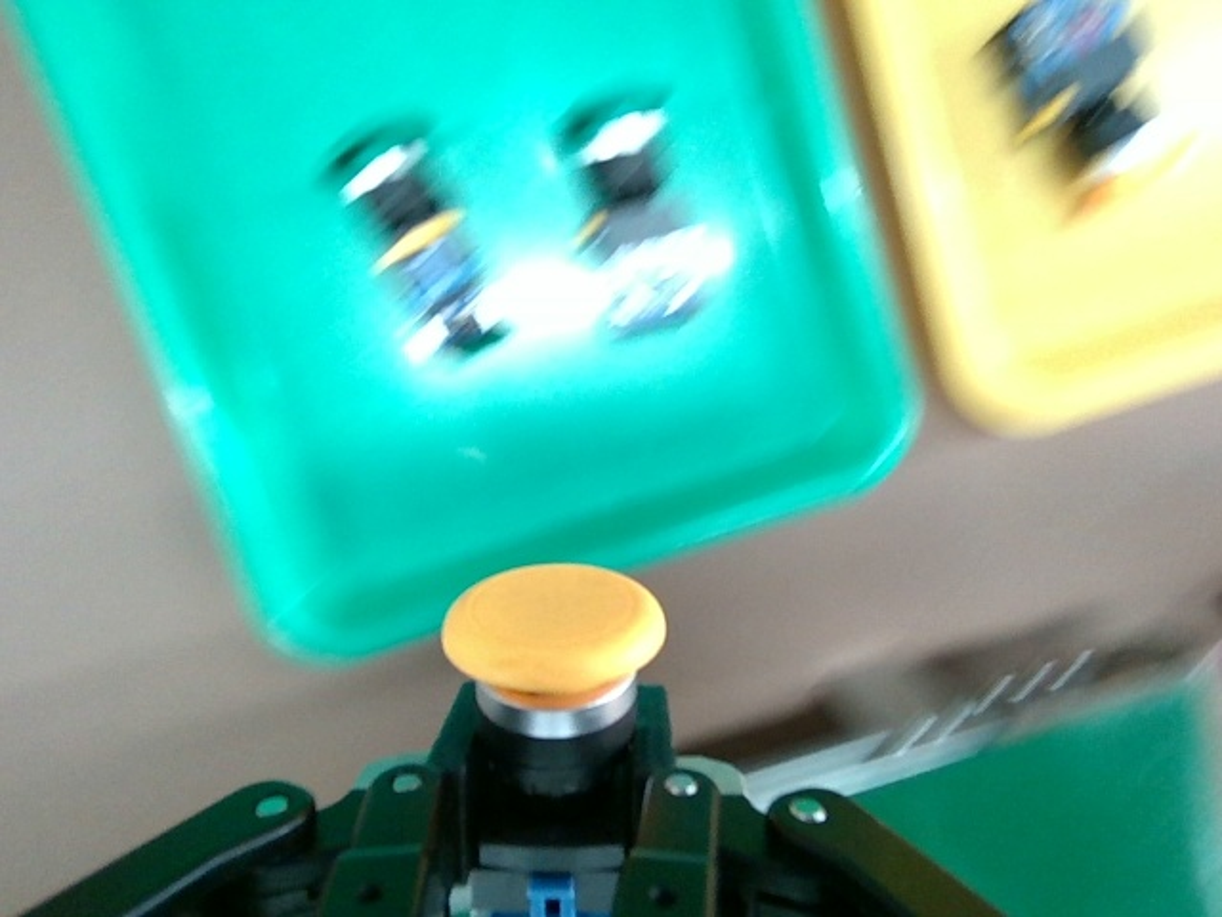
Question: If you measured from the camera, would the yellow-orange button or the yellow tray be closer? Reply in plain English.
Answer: Looks like the yellow-orange button.

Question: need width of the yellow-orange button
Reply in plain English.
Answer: Something like 37 mm.

